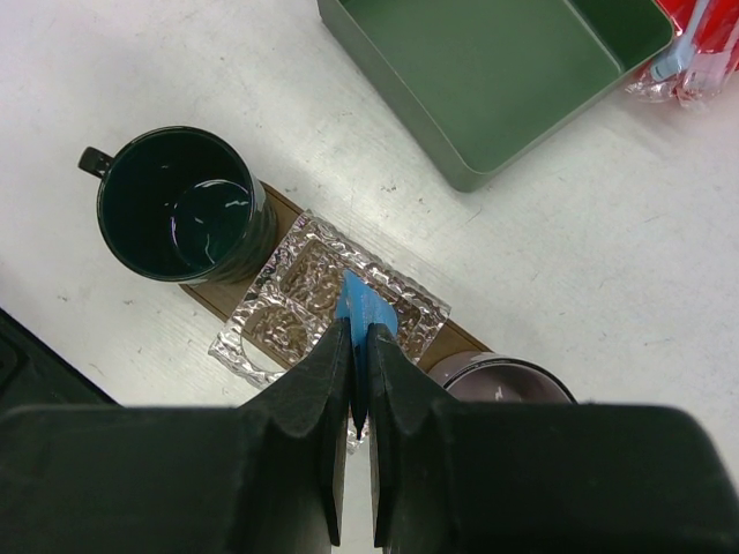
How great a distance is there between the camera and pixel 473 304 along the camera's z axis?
0.358 metres

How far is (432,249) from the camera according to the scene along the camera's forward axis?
1.188 feet

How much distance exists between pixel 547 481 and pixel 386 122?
0.368 m

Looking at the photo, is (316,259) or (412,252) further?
(412,252)

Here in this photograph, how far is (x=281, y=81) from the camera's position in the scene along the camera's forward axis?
374mm

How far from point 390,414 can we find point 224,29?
39.9 centimetres

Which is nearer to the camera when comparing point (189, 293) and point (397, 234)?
point (189, 293)

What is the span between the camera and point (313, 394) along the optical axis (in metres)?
0.086

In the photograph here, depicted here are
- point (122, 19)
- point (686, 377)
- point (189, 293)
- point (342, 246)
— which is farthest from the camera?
point (122, 19)

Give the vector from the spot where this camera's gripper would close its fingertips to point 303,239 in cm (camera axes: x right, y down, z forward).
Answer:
(-3.3, -3.9, 10.4)

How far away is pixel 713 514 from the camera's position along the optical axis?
0.029 m

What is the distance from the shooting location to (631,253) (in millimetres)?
362

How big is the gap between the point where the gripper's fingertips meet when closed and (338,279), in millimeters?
107

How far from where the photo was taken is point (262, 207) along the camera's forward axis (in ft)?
0.898

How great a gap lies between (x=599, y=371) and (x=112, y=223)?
14.07 inches

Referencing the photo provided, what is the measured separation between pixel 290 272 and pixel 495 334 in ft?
0.601

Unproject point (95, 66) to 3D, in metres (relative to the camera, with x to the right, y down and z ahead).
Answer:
(-0.227, -0.174, 0.375)

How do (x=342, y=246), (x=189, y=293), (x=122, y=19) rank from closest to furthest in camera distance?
(x=342, y=246) → (x=189, y=293) → (x=122, y=19)

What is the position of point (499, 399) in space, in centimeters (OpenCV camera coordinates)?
(9.2, 8.7, 31.7)

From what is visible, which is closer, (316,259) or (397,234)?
(316,259)

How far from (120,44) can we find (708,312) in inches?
20.79

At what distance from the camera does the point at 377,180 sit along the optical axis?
0.367m

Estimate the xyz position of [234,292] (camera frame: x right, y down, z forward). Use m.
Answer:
(-0.097, 0.012, 0.333)

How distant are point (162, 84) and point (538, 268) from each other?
342 mm

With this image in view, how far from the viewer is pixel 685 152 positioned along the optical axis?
36.9cm

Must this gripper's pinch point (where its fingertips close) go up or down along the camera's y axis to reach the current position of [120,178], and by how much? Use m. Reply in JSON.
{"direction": "up", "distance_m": 0.075}

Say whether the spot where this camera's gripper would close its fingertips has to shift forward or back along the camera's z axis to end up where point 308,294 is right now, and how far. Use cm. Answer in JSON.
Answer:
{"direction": "forward", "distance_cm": 10.4}
